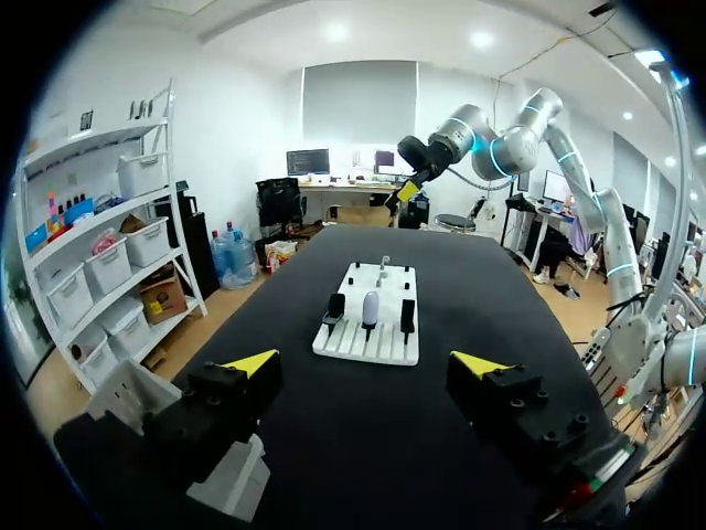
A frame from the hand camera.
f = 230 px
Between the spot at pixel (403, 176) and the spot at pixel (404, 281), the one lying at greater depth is the spot at pixel (403, 176).
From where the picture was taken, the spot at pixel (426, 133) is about 8 ft away.
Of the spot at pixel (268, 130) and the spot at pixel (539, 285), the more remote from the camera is the spot at pixel (268, 130).
